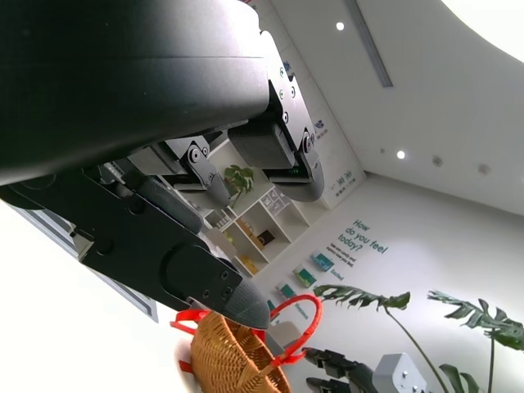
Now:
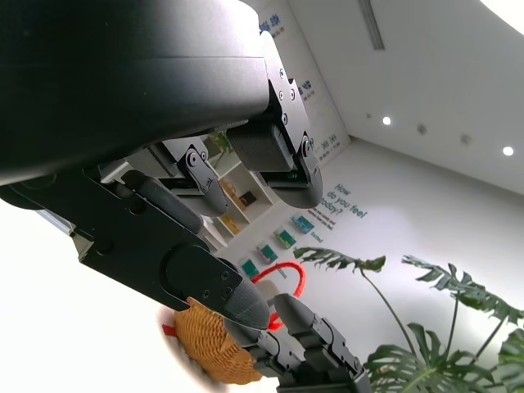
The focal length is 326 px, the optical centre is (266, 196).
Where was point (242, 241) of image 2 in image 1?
[261, 281]
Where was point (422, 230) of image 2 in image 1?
[446, 264]
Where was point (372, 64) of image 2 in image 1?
[382, 101]
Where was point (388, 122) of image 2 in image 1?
[402, 156]
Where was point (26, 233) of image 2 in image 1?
[52, 268]
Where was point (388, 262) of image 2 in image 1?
[413, 298]
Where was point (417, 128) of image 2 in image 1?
[432, 160]
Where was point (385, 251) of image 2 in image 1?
[408, 287]
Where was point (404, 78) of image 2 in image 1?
[415, 112]
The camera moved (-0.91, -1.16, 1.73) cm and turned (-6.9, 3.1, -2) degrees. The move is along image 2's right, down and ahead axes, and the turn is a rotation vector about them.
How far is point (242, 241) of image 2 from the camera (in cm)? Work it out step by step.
Same point in image 1: (261, 281)
Lens distortion: small
With the camera's turn undone = (261, 281) rotated by (6.9, -3.1, 2) degrees = (241, 240)
Shift in x = 241 − 242 = -1 px, too small to triangulate
Depth by eye ≈ 423.1 cm
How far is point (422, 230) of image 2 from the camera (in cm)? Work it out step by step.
Same point in image 1: (446, 264)
Lens distortion: small
With the camera's turn undone = (446, 264) rotated by (6.9, -3.1, 2) degrees = (419, 228)
Shift in x = 419 − 422 = -3 px, too small to triangulate
Depth by eye ≈ 303.3 cm
